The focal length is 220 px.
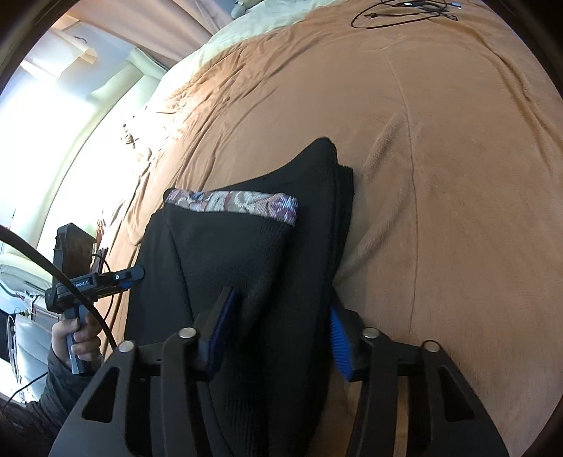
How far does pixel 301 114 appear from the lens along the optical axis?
0.755ft

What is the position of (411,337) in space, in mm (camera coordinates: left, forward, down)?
(-66, 86, 50)

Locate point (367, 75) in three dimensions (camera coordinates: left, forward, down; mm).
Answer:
(-106, 194, -190)

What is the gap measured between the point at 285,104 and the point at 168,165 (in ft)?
1.185

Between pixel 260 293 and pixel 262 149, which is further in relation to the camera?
pixel 262 149

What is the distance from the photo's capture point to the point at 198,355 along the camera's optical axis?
67 millimetres

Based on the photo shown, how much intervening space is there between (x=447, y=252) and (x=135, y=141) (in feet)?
3.843

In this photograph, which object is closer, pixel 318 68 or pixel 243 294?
pixel 243 294

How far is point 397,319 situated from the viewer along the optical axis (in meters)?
0.095

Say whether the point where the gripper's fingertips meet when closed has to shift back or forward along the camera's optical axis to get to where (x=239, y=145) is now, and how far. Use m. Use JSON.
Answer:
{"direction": "forward", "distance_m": 0.157}

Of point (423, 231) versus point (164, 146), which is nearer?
point (423, 231)

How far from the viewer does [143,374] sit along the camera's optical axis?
0.057 m

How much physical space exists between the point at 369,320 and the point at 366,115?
0.559ft

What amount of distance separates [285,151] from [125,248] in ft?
1.426

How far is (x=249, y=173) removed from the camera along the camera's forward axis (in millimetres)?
232

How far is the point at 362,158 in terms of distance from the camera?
5.97 inches

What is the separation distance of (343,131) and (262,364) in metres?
0.192

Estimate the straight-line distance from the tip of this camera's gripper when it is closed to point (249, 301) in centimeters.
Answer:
2.0

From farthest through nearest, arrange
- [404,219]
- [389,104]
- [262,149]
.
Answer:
[262,149] > [389,104] > [404,219]

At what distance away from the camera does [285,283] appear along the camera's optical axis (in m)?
0.119

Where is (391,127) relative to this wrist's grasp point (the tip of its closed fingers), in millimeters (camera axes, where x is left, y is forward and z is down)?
(-91, 17, -125)

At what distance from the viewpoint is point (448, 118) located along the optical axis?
114 millimetres

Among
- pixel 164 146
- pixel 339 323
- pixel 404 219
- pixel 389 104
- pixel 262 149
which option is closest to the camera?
pixel 339 323

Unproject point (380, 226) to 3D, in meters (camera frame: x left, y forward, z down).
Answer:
(-0.061, 0.122, -0.006)

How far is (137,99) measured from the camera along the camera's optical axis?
1.165 meters

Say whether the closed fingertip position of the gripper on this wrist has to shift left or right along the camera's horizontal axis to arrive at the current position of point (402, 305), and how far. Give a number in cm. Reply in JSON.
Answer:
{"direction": "right", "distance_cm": 6.3}
